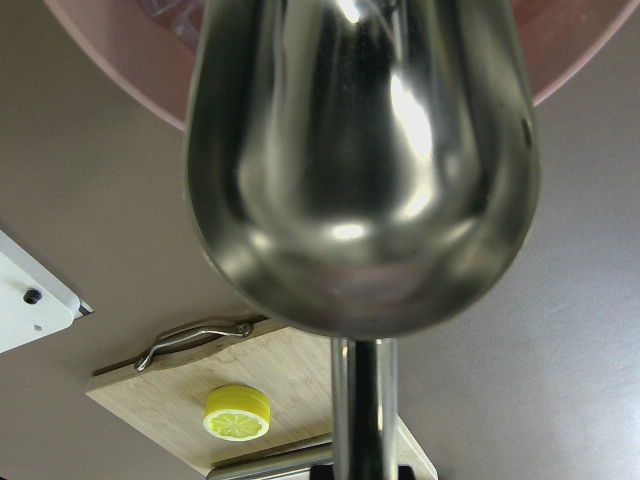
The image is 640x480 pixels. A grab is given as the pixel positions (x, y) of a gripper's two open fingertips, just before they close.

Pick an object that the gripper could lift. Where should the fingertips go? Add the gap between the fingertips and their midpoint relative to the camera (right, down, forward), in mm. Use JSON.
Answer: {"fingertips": [[194, 404], [281, 412]], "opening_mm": 80, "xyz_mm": [-76, 158, 429]}

